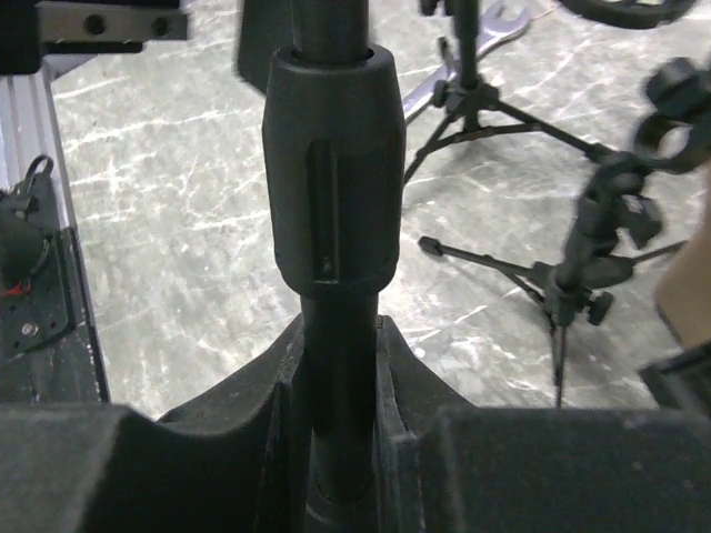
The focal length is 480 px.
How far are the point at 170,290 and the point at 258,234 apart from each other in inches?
3.74

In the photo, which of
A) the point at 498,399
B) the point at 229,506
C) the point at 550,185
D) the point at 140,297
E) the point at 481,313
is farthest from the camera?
the point at 140,297

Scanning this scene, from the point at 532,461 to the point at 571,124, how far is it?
1.419 feet

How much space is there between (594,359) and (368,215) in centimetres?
31.0

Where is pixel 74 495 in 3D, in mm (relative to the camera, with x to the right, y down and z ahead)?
(-18, 14, 30)

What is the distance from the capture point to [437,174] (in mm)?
419

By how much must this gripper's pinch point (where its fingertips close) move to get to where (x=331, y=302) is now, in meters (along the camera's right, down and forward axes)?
(-0.002, -0.011, -0.057)

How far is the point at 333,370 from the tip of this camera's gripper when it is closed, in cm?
4.6

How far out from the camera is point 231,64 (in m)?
0.533

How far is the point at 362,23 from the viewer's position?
73 mm

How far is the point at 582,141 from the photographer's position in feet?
1.256

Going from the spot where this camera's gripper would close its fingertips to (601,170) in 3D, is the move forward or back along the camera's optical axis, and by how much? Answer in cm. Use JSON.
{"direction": "forward", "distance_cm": 3.1}

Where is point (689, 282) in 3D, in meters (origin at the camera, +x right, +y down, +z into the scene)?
(0.192, 0.009, 0.272)

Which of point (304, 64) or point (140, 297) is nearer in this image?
point (304, 64)

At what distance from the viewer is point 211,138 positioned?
500mm

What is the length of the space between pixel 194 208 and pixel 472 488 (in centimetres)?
47.5

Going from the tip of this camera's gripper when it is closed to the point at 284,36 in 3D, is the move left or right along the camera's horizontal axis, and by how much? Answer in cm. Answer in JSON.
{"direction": "left", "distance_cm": 1.8}

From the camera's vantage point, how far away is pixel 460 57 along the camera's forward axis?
33.1 centimetres

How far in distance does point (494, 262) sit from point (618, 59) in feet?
0.788

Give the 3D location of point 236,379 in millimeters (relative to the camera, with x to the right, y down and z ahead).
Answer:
(-23, 22, 93)

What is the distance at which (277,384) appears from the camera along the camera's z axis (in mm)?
88

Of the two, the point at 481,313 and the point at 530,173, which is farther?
the point at 530,173

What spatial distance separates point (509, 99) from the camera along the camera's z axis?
1.407ft

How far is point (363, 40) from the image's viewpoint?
74 mm

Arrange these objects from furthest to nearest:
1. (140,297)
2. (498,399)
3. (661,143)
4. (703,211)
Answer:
(140,297) → (498,399) → (703,211) → (661,143)

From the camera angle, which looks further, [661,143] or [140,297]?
[140,297]

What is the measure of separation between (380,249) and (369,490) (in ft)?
0.236
